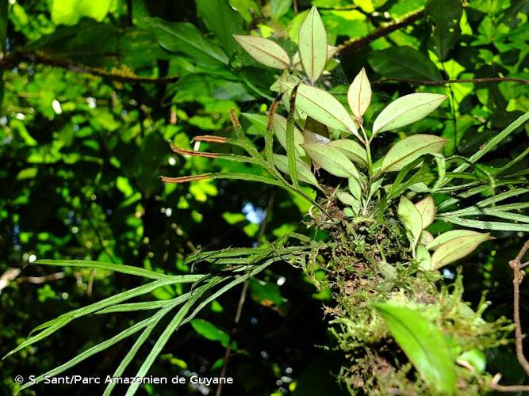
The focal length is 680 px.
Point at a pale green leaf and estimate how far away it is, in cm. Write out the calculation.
Location: (322, 107)
Edges: (280, 81), (358, 135)
Apparent size = √((358 - 280)² + (135 - 81)²) = 95 px
Real size ≈ 5.3 cm
Depth = focal length · real size / apparent size = 680 · 5.3 / 95 = 37.9 cm
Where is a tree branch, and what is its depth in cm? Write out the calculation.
Location: (379, 32)
Edges: (338, 51), (423, 12)
Apparent size = √((423 - 338)² + (51 - 12)²) = 94 px
Real size ≈ 9.3 cm
Depth = focal length · real size / apparent size = 680 · 9.3 / 94 = 67.3 cm
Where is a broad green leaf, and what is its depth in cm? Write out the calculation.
Location: (185, 40)
Edges: (139, 19), (228, 62)
Apparent size = √((228 - 139)² + (62 - 19)²) = 99 px
Real size ≈ 8.8 cm
Depth = focal length · real size / apparent size = 680 · 8.8 / 99 = 60.4 cm
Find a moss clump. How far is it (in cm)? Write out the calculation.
Location: (400, 280)
Edges: (316, 215), (467, 393)
Apparent size = √((467 - 316)² + (393 - 215)²) = 233 px
Real size ≈ 12.2 cm
Depth = focal length · real size / apparent size = 680 · 12.2 / 233 = 35.6 cm
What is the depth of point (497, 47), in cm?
72.6
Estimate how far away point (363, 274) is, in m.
0.383
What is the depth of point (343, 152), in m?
0.391
